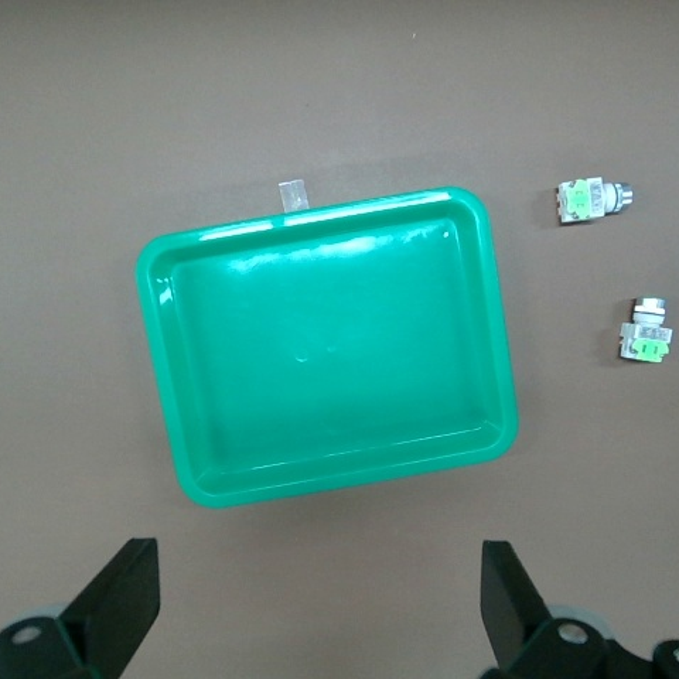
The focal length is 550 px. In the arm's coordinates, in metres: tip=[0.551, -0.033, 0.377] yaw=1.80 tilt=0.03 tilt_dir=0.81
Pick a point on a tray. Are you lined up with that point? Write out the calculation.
Tray: pixel (328, 340)
Where the gripper would land: (339, 363)
Offset right in the picture ≈ -0.010 m
Offset up in the picture ≈ 0.023 m
Picture right, in the arm's axes = (cos(yaw), sin(yaw)) = (cos(1.80), sin(1.80)) = (-0.227, 0.974)
Picture up, in the arm's axes = (-sin(yaw), cos(yaw)) = (-0.974, -0.227)
Move = offset right * picture right + offset up * picture up = -0.010 * (-0.227, 0.974) + 0.023 * (-0.974, -0.227) = (-0.020, -0.015) m
Goal = tip + move = (0.551, -0.033) + (-0.020, -0.015) = (0.531, -0.048) m
Length of the move = sqrt((-0.020)^2 + (-0.015)^2) = 0.025 m
Lined up (within 0.02 m)? 0.025 >= 0.02, so no
